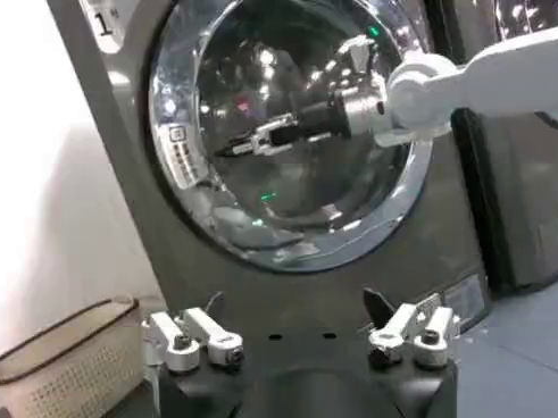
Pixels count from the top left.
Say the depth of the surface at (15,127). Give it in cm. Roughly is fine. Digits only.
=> 148
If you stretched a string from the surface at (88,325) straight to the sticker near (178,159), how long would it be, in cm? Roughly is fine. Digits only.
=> 87
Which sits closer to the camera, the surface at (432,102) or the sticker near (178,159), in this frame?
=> surface at (432,102)
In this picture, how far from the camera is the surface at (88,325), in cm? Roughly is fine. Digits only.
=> 121
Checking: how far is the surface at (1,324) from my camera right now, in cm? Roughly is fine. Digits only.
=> 139
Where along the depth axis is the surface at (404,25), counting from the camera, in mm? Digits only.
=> 744
